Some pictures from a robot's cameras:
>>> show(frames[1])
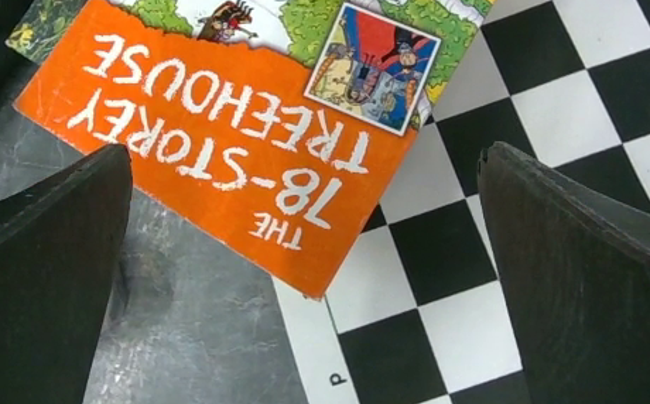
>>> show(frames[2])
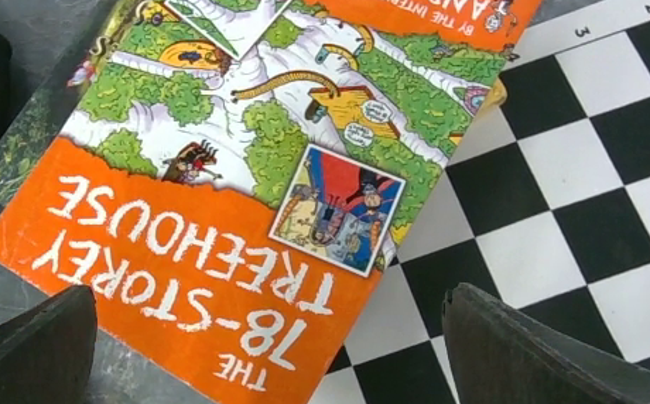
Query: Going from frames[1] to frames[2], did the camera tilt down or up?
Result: up
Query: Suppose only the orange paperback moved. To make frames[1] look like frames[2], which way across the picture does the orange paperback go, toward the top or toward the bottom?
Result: toward the bottom
